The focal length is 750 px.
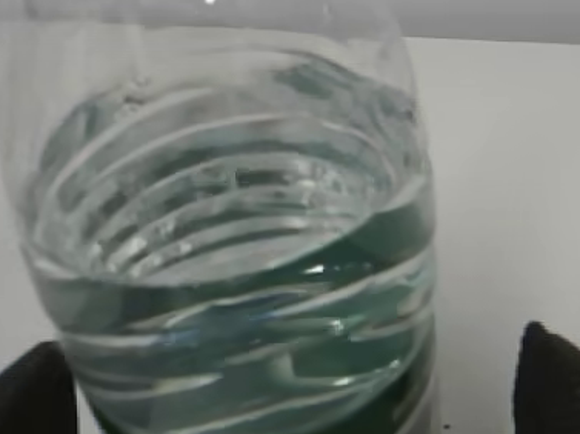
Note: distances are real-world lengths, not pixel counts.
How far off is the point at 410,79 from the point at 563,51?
0.234ft

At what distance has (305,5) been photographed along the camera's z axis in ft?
1.368

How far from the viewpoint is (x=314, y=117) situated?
331mm

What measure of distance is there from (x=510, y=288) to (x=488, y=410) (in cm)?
4.7

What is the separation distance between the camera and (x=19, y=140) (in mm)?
353

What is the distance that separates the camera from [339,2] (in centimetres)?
40.7

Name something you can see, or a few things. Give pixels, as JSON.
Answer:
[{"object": "bottle", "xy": [237, 259]}]

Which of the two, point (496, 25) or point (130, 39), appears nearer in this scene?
point (496, 25)

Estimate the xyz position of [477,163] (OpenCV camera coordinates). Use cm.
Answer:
(7.1, -2.0, 28.6)

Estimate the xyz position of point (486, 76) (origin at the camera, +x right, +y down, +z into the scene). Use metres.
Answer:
(0.089, -0.064, 0.340)

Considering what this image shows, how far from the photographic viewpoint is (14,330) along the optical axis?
24.6 cm

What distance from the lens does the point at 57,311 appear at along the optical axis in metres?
0.239

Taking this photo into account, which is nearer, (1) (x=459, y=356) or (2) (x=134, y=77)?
(1) (x=459, y=356)

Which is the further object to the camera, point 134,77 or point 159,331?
point 134,77

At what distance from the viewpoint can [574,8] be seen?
35.8 centimetres

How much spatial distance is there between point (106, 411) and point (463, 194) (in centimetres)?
19.0

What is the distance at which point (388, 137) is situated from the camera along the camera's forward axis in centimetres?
31.0
